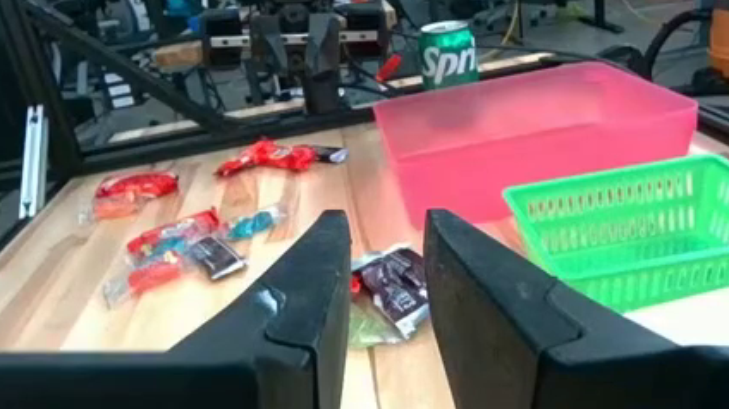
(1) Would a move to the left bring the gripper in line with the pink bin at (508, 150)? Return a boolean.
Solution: false
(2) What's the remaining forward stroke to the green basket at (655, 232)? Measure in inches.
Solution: About 9.9 inches along the axis.
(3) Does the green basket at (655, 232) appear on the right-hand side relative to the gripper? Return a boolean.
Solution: true
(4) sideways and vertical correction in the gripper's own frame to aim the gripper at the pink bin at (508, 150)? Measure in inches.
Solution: It's 4.6 inches right and 4.1 inches down in the gripper's frame.
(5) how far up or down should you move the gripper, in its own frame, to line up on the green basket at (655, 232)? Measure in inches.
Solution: You'd move 5.6 inches down.
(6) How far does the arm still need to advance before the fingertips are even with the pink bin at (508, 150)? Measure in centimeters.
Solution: 31.7 centimeters or so.
